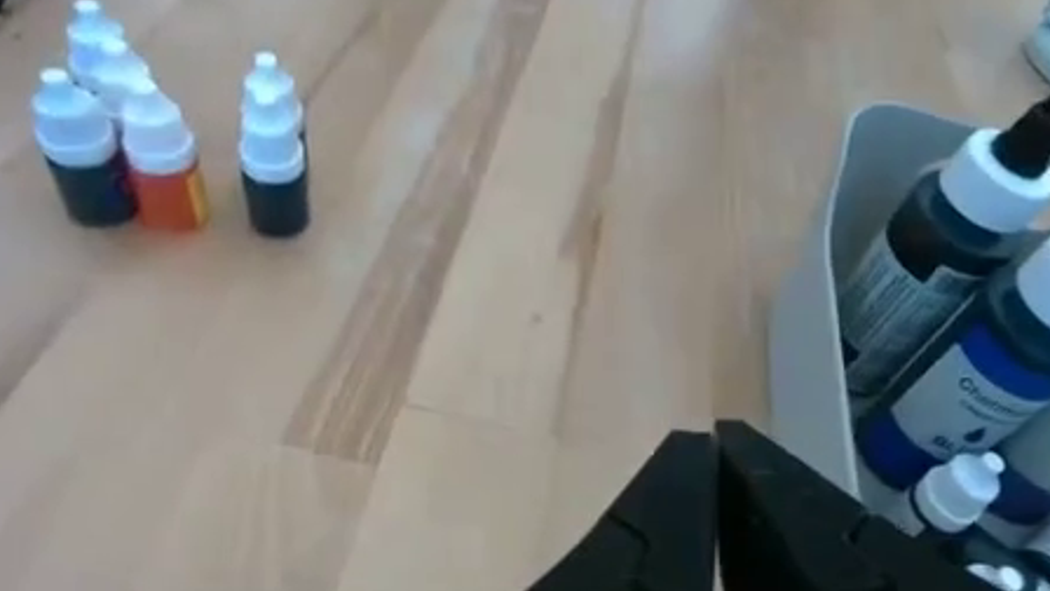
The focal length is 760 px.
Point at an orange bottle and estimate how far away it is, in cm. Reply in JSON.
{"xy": [158, 137], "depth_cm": 21.2}
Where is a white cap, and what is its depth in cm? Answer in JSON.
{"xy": [997, 198], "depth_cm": 20.0}
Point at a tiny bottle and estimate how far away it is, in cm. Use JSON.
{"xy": [76, 127], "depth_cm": 20.6}
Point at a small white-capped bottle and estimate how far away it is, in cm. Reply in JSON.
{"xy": [97, 29], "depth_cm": 22.2}
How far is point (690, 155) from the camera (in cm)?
33.2
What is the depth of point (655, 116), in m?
0.343
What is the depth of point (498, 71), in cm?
33.2
